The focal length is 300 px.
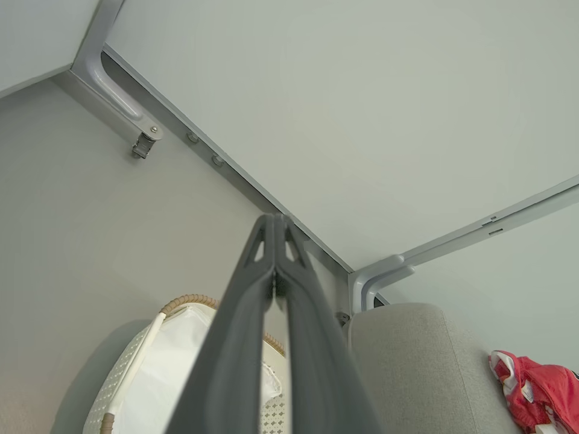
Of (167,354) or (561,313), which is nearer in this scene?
(167,354)

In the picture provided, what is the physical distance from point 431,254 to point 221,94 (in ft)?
2.538

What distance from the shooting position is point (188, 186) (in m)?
0.766

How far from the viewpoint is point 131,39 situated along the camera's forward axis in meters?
0.658

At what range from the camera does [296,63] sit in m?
0.660

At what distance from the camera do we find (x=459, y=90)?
2.162 feet

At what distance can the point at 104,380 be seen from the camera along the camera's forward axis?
0.414m

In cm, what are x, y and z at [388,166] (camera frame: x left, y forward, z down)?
(-25.4, 78.4, -13.0)

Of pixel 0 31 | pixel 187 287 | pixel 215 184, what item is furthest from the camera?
pixel 215 184

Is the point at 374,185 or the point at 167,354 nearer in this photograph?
the point at 167,354

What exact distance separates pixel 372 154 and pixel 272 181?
10.85 inches

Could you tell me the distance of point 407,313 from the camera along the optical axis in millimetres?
708

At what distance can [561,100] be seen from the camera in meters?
0.641

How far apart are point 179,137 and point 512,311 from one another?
126.7cm

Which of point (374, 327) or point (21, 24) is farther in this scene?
point (374, 327)

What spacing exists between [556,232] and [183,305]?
3.286 ft

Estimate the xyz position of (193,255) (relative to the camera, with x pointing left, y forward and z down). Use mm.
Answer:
(222, 665, 89)

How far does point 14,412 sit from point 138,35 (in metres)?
0.752

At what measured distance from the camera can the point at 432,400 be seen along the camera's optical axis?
1.762 feet

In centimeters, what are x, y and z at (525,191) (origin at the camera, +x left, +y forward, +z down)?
(-60.7, 78.3, -6.6)

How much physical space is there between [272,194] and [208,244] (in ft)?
0.835

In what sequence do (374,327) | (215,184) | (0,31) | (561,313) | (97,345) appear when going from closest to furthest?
(0,31) < (97,345) < (374,327) < (215,184) < (561,313)

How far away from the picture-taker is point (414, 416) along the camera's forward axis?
0.533 metres
